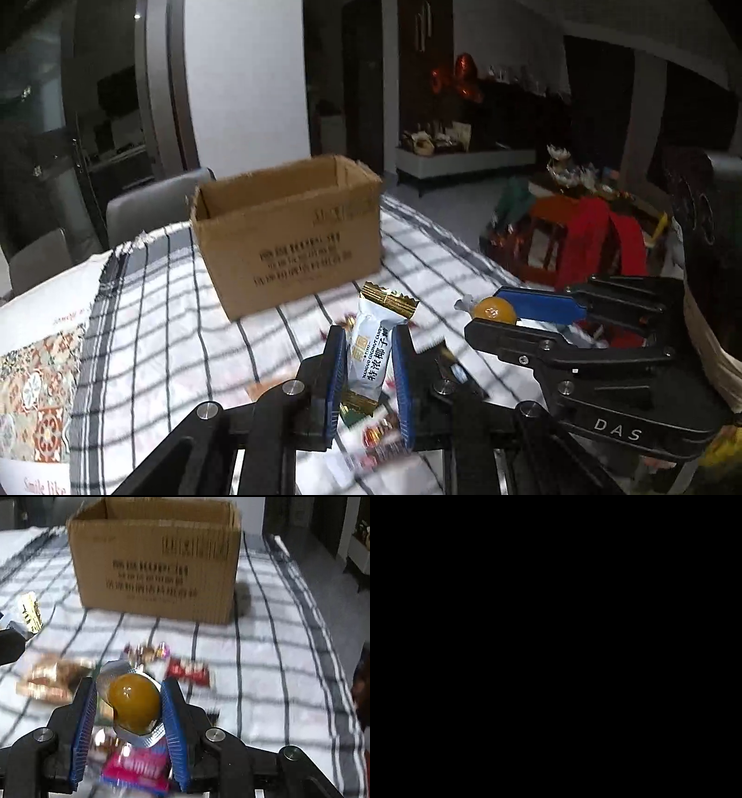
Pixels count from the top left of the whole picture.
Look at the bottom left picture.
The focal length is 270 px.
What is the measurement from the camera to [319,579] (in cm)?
206.3

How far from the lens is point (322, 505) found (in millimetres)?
2609

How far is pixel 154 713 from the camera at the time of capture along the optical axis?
0.377ft

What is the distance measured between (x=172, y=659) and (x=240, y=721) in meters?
0.12

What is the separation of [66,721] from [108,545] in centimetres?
29.0

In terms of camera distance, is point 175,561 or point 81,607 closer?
point 175,561

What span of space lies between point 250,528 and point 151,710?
1527 mm

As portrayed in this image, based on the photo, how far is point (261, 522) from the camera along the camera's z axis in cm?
137.3

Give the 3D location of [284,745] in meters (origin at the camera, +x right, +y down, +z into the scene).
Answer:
(0.109, 0.105, 0.258)

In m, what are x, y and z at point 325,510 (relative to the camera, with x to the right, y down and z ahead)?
(1.777, -1.507, 2.548)

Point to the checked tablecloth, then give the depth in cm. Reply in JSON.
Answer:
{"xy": [275, 661], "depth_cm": 34.6}

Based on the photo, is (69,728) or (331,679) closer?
(69,728)

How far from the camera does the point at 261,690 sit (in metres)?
0.31

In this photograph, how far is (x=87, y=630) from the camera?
1.220 ft

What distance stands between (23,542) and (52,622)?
47.3 centimetres

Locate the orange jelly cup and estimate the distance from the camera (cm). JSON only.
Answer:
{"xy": [134, 701], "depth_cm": 11.2}

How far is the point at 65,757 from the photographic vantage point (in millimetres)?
70

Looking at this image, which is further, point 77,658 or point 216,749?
point 77,658

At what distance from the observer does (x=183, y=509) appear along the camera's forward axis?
40.6cm
